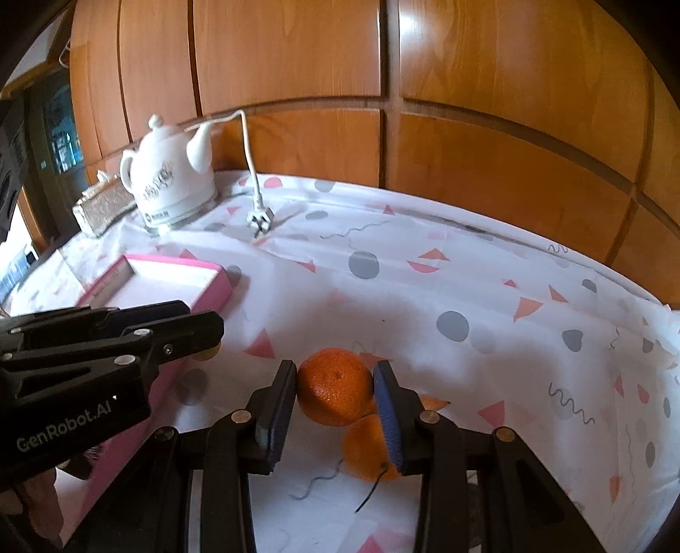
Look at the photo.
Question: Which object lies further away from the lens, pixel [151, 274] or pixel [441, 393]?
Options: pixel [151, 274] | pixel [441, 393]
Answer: pixel [151, 274]

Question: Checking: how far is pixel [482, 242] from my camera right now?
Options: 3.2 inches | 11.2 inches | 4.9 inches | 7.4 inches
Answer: 11.2 inches

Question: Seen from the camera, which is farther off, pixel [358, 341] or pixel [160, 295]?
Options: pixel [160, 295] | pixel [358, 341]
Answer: pixel [160, 295]

